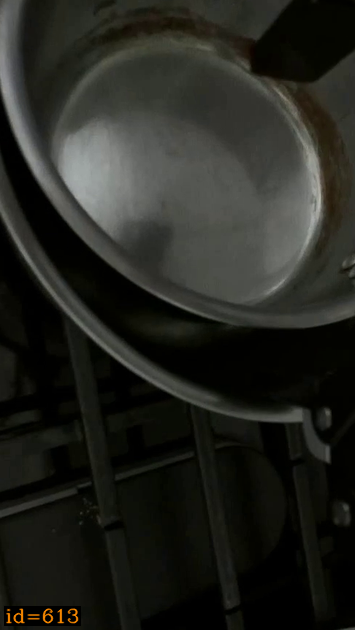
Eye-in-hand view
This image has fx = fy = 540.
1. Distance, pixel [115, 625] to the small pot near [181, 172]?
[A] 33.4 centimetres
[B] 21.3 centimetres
[B] 21.3 centimetres
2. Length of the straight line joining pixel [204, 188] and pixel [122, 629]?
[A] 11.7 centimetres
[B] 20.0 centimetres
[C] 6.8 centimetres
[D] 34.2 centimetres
[B] 20.0 centimetres
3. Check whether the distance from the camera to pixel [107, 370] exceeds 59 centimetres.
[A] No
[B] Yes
[A] No
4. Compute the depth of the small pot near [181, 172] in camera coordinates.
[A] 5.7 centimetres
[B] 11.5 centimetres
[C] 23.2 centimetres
[C] 23.2 centimetres
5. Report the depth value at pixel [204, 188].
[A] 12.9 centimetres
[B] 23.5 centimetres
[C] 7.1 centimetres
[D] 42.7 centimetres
[B] 23.5 centimetres
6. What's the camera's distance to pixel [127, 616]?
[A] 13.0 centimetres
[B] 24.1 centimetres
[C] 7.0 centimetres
[B] 24.1 centimetres
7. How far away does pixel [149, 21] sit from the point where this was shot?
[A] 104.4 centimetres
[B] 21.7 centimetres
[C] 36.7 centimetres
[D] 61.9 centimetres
[B] 21.7 centimetres
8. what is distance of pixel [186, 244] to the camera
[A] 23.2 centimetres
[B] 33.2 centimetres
[A] 23.2 centimetres
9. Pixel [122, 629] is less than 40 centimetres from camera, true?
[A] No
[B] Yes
[B] Yes
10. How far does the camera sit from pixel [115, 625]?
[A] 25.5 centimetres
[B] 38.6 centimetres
[A] 25.5 centimetres
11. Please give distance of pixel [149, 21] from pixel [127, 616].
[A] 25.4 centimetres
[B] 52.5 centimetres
[A] 25.4 centimetres
